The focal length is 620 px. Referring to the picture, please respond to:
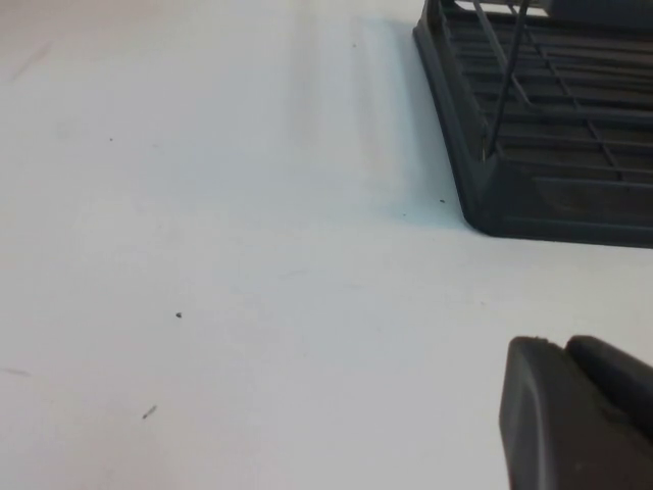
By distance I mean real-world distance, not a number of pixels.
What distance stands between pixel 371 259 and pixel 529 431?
0.237 m

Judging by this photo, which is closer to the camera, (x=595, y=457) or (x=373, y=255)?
(x=595, y=457)

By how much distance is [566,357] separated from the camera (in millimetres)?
103

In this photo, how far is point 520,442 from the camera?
4.07 inches

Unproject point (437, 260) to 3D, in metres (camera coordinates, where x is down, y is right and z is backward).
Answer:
(0.004, 0.063, -0.334)

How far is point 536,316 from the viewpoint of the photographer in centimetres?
30.5

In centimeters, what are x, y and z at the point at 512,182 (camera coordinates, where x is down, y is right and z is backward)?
(-3.9, 10.4, -33.6)

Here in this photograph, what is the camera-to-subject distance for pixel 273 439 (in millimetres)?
246

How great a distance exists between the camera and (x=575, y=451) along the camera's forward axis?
0.073 metres

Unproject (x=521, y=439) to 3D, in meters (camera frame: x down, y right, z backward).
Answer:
(0.031, 0.033, -0.102)

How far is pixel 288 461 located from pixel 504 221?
18.8 centimetres

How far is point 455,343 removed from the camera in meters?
0.290

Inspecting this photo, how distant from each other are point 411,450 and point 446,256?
4.87 inches

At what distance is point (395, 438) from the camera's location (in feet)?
0.818

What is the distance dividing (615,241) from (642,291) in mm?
40

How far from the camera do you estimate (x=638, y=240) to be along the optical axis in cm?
35.0

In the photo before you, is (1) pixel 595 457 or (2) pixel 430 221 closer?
(1) pixel 595 457

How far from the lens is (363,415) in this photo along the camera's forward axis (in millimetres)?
257

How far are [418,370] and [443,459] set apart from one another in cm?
4.4

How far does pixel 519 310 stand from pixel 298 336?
0.111 m
